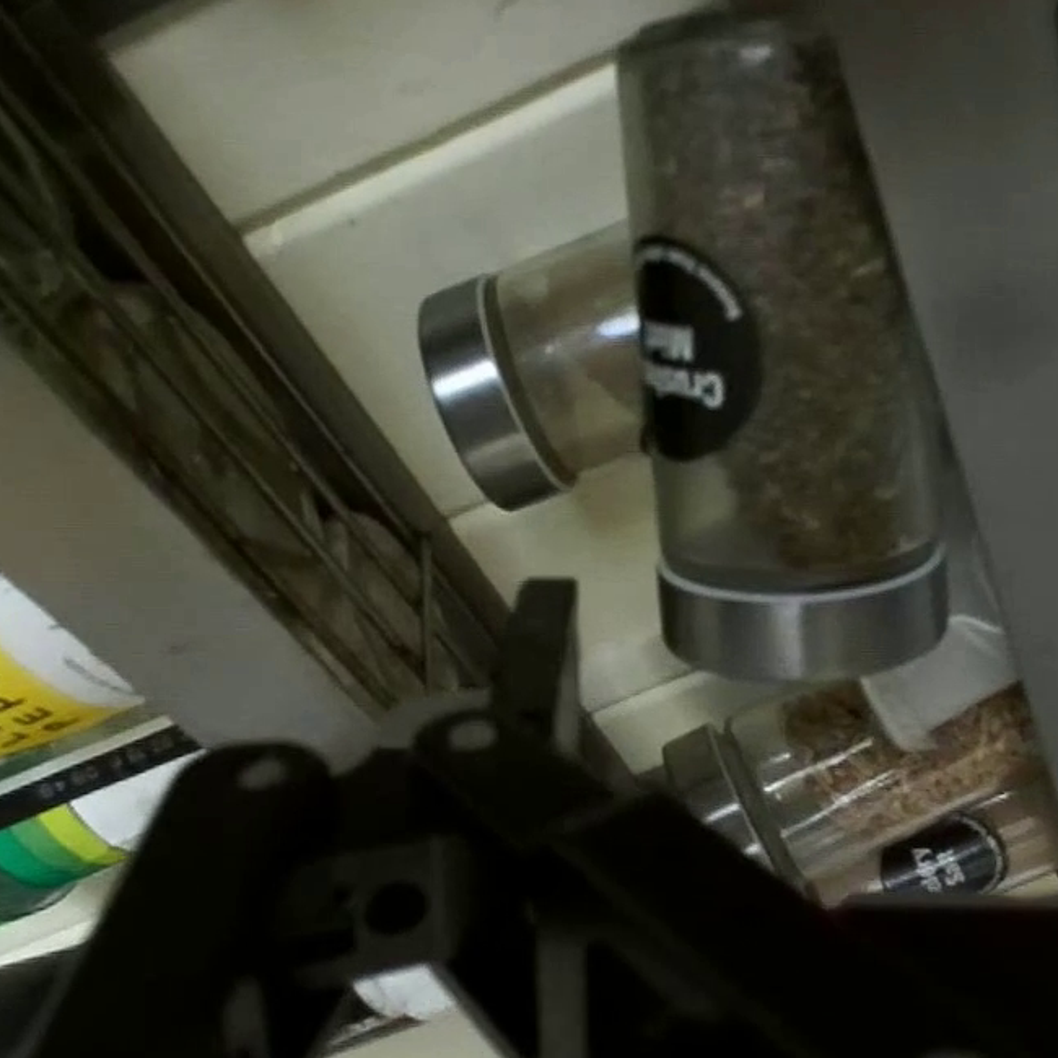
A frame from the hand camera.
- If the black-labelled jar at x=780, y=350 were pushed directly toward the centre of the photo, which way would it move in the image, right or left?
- Left
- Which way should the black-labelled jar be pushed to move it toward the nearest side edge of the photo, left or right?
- Right
